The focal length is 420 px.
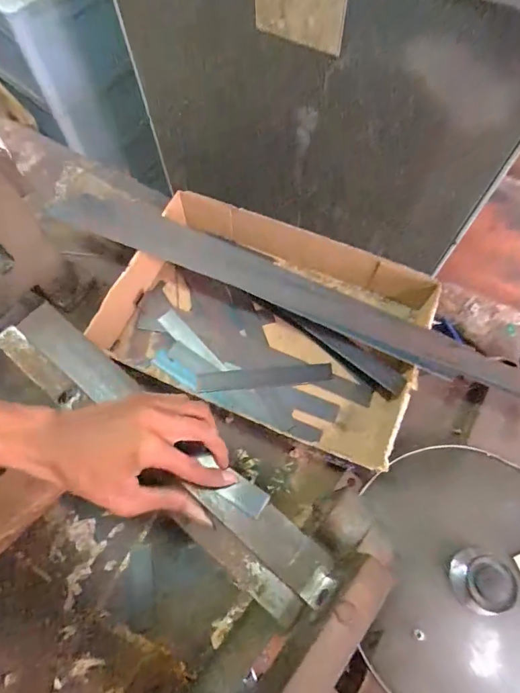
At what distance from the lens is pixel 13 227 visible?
46.4 cm

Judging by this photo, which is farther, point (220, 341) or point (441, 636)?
point (220, 341)

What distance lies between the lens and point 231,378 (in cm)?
50.9

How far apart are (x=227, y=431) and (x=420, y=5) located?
45.0 centimetres

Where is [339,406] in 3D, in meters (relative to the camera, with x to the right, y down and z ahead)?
(0.095, 0.072, 0.498)

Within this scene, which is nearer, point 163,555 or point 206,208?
point 163,555

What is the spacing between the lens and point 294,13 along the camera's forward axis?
43.7 centimetres

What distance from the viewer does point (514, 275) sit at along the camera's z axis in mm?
1577

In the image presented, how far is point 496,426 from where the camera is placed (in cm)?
48.8

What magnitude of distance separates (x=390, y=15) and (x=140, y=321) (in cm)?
41.6

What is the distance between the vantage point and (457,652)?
0.381 metres

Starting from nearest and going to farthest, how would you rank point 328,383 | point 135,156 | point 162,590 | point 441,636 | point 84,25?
point 441,636
point 162,590
point 328,383
point 84,25
point 135,156

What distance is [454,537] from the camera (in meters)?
0.417

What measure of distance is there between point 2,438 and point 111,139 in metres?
1.014

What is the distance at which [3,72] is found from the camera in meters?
0.858

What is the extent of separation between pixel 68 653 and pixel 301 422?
327mm

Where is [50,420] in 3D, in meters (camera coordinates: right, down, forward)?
(-0.160, 0.056, 0.316)

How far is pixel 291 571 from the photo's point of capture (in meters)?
0.343

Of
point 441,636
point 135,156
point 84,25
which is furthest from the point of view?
point 135,156

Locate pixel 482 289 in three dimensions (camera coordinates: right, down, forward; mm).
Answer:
(770, -199, 1443)

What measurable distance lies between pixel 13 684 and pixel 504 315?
1.560 m

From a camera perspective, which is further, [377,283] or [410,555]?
[377,283]

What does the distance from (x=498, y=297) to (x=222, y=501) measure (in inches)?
55.34
